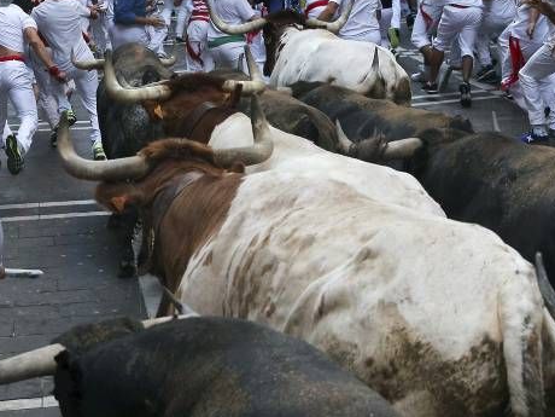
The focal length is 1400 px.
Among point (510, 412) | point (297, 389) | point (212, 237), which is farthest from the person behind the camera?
point (212, 237)

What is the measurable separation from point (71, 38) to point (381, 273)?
9408 millimetres

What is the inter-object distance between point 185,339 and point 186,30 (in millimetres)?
12746

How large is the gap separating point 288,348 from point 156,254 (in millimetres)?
2321

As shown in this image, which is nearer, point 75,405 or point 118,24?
point 75,405

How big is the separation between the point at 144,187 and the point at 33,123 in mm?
6473

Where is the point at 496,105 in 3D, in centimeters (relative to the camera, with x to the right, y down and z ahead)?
(249, -117, 1585)

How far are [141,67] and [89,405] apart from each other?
296 inches

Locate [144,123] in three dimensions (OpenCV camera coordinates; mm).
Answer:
(-969, -614, 10180)

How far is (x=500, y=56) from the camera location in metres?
16.7

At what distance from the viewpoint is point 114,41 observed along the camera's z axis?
15501 millimetres

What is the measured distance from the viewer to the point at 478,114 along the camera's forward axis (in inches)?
604

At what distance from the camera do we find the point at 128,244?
31.6 ft

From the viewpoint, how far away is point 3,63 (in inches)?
479

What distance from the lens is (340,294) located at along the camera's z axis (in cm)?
477

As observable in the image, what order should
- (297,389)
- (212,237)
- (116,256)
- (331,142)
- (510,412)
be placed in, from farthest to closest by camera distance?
(116,256) > (331,142) > (212,237) > (510,412) > (297,389)

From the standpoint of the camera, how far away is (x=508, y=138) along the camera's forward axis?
6921 mm

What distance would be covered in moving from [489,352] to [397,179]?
1887 mm

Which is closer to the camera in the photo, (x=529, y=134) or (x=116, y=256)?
(x=116, y=256)

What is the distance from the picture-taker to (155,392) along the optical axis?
3.84 meters

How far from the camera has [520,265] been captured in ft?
15.2

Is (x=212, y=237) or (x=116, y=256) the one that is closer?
(x=212, y=237)

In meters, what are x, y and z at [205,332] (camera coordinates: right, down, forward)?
(-0.20, 0.34, 3.91)
